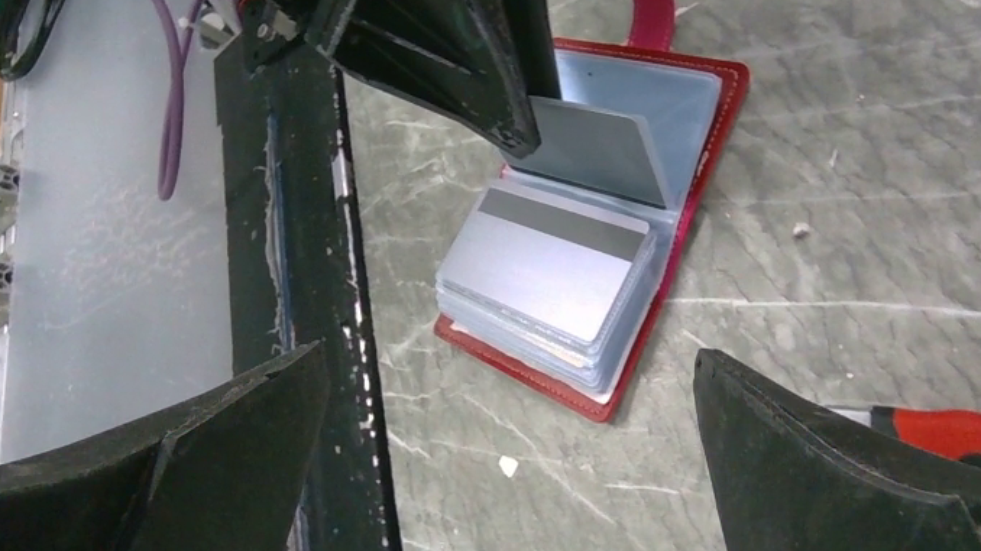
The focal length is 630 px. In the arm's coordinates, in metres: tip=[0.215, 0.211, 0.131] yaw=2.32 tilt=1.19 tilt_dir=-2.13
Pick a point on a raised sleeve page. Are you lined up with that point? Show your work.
Raised sleeve page: at (601, 151)
Going straight down, the gripper lands at: (685, 394)
Error right in the image ≈ -0.011 m
Error up in the image ≈ 0.089 m
Image right, in the arm's axes = (cos(yaw), sin(yaw)) = (cos(2.32), sin(2.32)) = (-0.681, 0.732)
Image up, in the arm's axes = (-sin(yaw), cos(yaw)) = (-0.732, -0.681)
Move = error right × image right + error up × image up = -0.011 × (-0.681, 0.732) + 0.089 × (-0.732, -0.681) = (-0.058, -0.069) m
New position = tip + move = (0.215, 0.211) + (-0.058, -0.069) = (0.157, 0.142) m
Length of the move = √((-0.058)² + (-0.069)²) = 0.090 m
Lined up (within 0.02 m)? 0.090 ≥ 0.02, so no
